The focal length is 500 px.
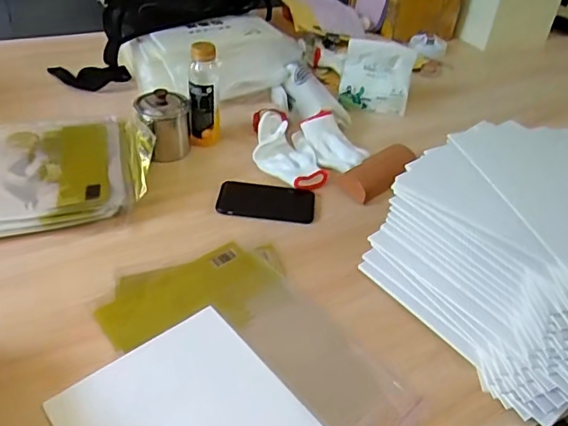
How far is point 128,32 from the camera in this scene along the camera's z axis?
0.991m

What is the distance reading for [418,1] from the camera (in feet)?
4.139

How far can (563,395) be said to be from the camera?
51.1cm

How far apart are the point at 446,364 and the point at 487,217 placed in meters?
0.185

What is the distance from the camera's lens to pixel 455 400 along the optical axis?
1.851 ft

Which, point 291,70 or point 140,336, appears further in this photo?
point 291,70

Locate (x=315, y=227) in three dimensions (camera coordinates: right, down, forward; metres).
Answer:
(0.048, 0.023, 0.767)

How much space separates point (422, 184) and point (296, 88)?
0.449 meters

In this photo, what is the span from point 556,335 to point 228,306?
37.1 cm

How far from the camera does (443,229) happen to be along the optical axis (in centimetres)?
58.5

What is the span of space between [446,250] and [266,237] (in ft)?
0.875

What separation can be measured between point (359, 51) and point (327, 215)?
0.391 metres

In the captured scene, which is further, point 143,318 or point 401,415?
point 143,318

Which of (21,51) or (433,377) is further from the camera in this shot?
(21,51)

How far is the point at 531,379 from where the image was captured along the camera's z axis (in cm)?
52.9

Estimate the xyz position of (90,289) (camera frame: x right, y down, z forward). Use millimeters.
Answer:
(-244, 97, 644)

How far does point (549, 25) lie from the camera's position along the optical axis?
52.86 inches

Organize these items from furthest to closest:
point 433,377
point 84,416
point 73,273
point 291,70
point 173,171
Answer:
point 291,70 → point 173,171 → point 73,273 → point 433,377 → point 84,416

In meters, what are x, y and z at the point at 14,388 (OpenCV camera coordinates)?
(-0.280, 0.182, 0.532)

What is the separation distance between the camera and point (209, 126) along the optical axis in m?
0.867

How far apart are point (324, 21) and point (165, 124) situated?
0.586 m

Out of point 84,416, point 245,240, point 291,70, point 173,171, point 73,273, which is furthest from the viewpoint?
point 291,70

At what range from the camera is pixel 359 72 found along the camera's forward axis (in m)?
1.001
